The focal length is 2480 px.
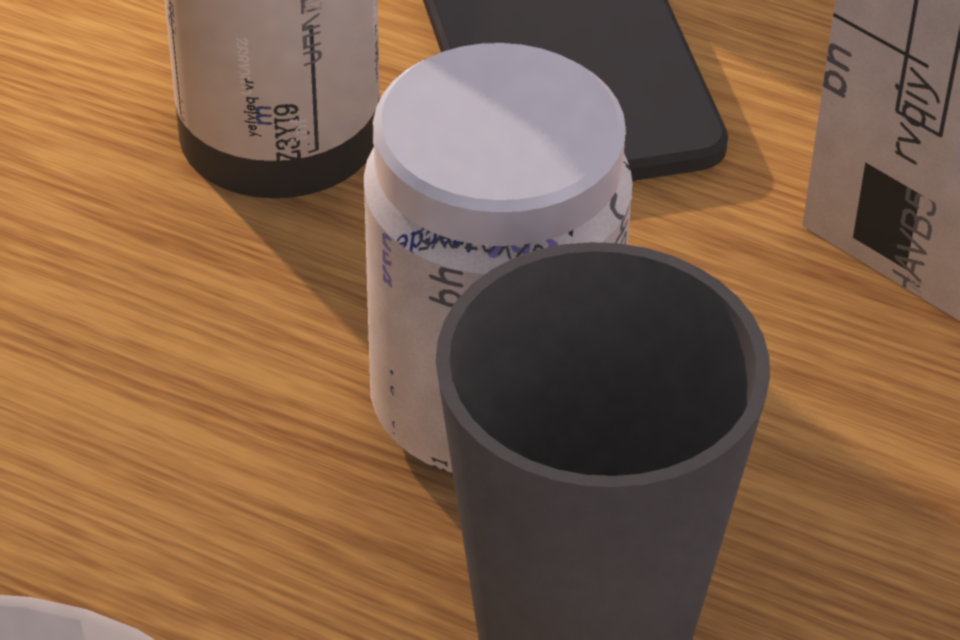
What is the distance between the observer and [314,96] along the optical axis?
69.9cm

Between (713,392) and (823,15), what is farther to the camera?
(823,15)

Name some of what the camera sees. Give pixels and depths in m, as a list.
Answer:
- cup [604,405]: 0.590 m

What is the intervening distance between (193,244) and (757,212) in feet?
0.537

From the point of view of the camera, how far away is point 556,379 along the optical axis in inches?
22.98

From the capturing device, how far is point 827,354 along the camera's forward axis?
68.3 centimetres

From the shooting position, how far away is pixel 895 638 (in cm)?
61.6

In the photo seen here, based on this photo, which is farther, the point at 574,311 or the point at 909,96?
the point at 909,96

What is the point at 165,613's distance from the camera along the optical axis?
0.618 metres

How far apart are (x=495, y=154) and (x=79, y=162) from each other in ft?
0.622

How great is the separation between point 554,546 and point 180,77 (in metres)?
0.235

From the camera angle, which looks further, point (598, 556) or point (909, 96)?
point (909, 96)

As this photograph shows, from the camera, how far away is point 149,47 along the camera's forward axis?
77.0 centimetres

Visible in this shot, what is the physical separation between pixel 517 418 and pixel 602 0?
0.229 m

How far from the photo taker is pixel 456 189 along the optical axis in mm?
580

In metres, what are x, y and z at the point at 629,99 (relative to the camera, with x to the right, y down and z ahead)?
(0.045, -0.066, 0.743)

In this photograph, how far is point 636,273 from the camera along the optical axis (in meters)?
0.563

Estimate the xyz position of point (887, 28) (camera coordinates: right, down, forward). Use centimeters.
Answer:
(10.7, -7.6, 64.9)
